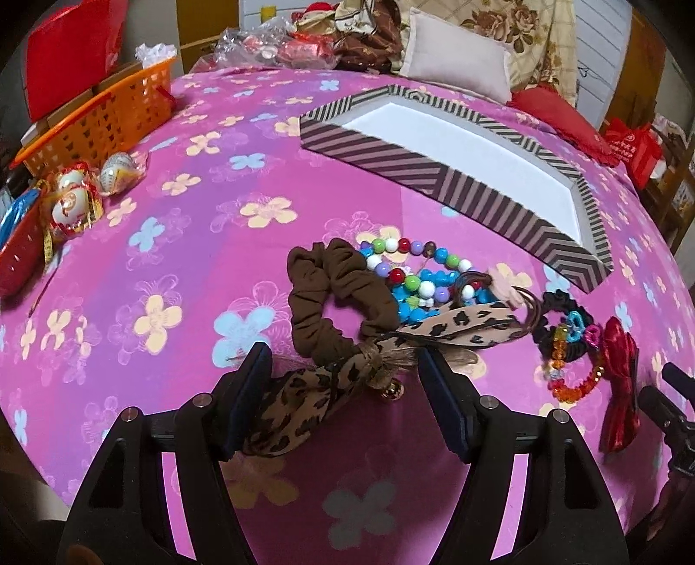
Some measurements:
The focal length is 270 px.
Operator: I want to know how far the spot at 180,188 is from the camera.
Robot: 8.4 inches
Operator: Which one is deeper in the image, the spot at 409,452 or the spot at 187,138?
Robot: the spot at 187,138
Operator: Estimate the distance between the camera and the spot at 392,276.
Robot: 5.8 inches
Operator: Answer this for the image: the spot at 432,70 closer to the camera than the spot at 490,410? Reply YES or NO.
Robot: NO
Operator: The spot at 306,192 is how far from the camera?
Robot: 8.3 inches
